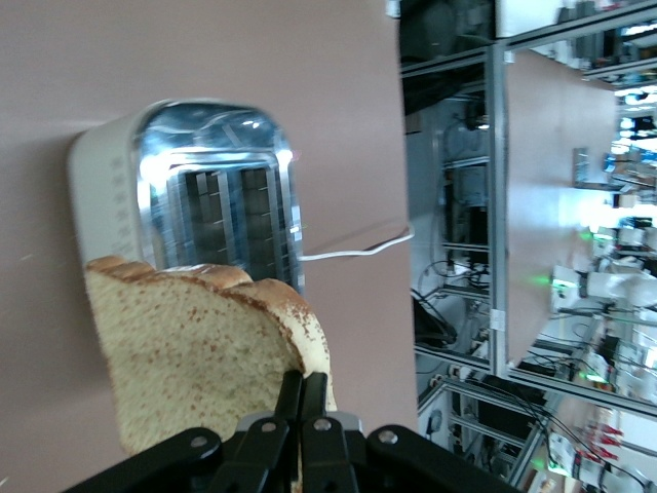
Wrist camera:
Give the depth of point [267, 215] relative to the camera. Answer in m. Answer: It's roughly 0.380 metres from the lens.
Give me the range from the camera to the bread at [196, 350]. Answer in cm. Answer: Roughly 18.1 centimetres.
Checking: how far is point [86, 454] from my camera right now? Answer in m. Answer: It's roughly 0.433 metres from the lens.
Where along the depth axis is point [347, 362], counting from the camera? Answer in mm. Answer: Estimated at 762 millimetres.
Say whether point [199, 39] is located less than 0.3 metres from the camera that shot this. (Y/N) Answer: N
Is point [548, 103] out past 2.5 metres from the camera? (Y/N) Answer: N
